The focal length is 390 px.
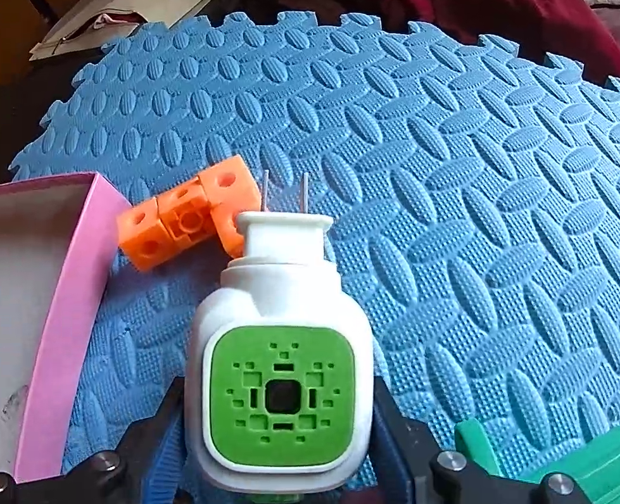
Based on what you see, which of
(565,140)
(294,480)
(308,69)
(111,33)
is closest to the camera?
(294,480)

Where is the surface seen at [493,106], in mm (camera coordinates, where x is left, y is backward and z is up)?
(-96, -176, 76)

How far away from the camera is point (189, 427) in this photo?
3.41 inches

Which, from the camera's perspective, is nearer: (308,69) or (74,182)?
(74,182)

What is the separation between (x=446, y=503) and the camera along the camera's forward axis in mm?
64

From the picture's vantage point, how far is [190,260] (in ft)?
0.529

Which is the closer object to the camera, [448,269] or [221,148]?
[448,269]

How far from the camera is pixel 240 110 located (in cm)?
20.1

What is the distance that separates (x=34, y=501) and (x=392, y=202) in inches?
6.18

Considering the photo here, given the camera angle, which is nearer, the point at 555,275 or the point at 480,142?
the point at 555,275

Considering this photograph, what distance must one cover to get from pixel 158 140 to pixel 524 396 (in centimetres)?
21.6

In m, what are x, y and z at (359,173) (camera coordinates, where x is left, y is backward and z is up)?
(-0.022, -0.168, 0.034)

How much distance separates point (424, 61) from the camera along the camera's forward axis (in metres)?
0.199

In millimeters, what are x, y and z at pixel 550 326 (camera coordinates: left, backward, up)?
(-90, -123, -26)

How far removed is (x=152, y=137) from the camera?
8.09 inches

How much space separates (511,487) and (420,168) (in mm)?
131

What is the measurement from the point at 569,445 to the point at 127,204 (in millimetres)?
216

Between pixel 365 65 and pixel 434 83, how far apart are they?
0.137 ft

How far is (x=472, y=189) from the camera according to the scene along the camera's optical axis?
0.155m

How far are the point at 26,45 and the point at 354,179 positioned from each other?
3.819ft

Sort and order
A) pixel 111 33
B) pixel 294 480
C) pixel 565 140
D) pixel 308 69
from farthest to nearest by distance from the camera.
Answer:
pixel 111 33 → pixel 308 69 → pixel 565 140 → pixel 294 480

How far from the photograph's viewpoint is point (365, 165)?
0.169m

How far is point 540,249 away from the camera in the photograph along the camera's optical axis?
0.452 ft
